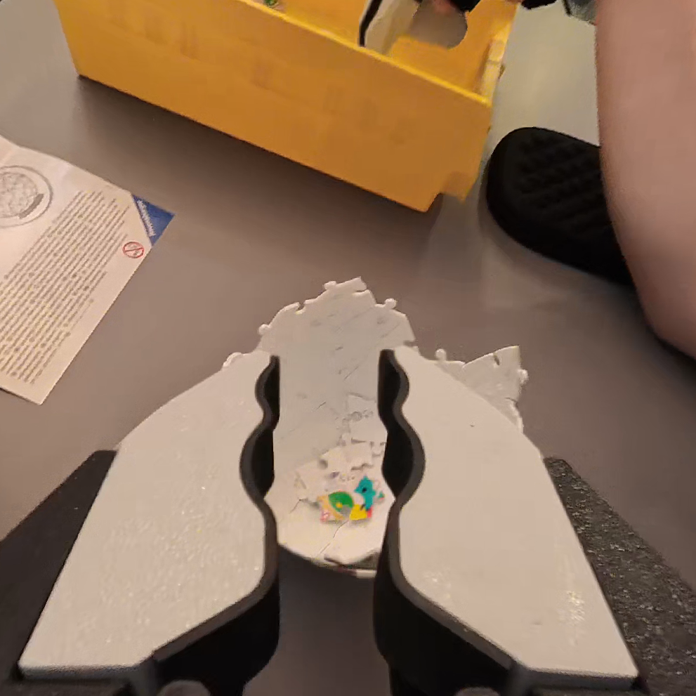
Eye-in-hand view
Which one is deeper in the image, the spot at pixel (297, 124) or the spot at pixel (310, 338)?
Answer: The spot at pixel (297, 124)
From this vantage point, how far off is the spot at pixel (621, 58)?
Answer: Approx. 14.7 inches
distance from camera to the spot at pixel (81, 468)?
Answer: Approx. 3.5 inches
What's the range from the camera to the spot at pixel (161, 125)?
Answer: Approx. 15.9 inches
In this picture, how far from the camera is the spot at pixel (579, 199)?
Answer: Approx. 17.7 inches
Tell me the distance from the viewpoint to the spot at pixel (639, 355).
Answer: Approx. 16.0 inches
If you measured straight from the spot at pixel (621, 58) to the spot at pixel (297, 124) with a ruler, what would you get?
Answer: Approx. 8.1 inches
